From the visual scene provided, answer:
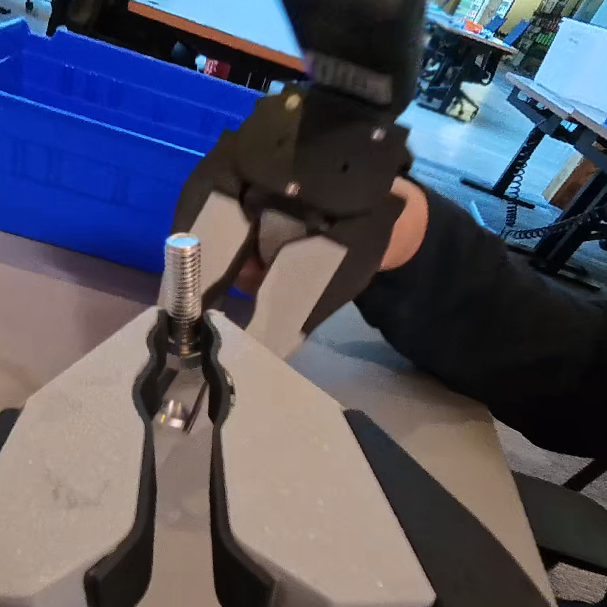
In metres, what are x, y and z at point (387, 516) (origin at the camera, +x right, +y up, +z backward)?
(0.011, -0.032, -0.076)

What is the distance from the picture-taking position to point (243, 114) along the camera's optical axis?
0.51m

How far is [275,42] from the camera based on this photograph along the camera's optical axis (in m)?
1.72

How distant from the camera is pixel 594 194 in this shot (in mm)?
3118

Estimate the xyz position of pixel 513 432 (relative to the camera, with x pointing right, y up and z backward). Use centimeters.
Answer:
(66.7, -45.3, -190.4)

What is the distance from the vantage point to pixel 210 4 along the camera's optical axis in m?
1.97

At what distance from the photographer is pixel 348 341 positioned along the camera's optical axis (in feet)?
1.35

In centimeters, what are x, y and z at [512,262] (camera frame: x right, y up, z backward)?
(12.9, 2.4, -38.6)

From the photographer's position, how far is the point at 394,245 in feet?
1.02

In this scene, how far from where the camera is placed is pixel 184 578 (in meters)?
0.20

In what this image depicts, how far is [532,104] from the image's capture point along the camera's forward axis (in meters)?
3.56

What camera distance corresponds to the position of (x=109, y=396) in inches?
3.56
